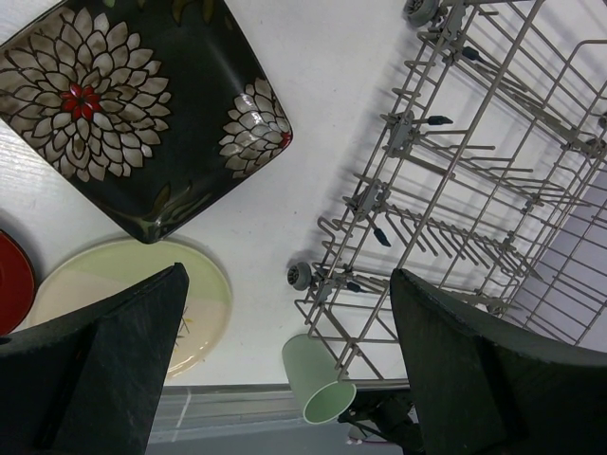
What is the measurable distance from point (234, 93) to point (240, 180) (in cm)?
8.4

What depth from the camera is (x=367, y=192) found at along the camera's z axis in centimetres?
38.6

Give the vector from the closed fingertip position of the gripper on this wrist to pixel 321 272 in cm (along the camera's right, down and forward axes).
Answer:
(2.8, 3.0, 26.7)

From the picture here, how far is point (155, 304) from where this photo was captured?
11.8 cm

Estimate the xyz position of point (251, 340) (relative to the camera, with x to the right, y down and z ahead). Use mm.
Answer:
(-70, 155, 519)

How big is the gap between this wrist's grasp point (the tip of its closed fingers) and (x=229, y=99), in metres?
0.255

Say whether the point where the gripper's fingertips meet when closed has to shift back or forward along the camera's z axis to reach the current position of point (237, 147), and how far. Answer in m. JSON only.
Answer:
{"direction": "forward", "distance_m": 0.224}

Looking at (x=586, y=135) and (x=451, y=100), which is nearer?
(x=451, y=100)

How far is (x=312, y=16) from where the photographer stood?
0.356 metres

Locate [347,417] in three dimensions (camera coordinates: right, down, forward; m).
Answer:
(0.086, 0.357, 0.701)

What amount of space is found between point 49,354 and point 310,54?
0.367 m

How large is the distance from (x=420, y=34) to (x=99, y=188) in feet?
1.184

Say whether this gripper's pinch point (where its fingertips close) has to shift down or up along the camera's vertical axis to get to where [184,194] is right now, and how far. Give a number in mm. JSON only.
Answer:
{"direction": "up", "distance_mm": 53}

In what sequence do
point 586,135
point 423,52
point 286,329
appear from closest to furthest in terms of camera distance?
1. point 423,52
2. point 286,329
3. point 586,135

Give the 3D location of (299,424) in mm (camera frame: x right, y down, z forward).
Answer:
(-5, 346, 656)

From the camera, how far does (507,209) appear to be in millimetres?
599

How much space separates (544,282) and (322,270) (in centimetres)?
52.9

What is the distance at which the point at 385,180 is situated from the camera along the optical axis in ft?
1.572

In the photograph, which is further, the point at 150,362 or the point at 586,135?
the point at 586,135

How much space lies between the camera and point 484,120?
50.1 centimetres

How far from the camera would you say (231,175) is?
0.377 m

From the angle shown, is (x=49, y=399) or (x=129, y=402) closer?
(x=49, y=399)

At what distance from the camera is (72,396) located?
76 mm

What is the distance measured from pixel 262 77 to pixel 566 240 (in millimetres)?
687

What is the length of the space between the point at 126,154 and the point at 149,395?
0.277m

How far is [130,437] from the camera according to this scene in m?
0.102

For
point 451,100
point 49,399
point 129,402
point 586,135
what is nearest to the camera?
point 49,399
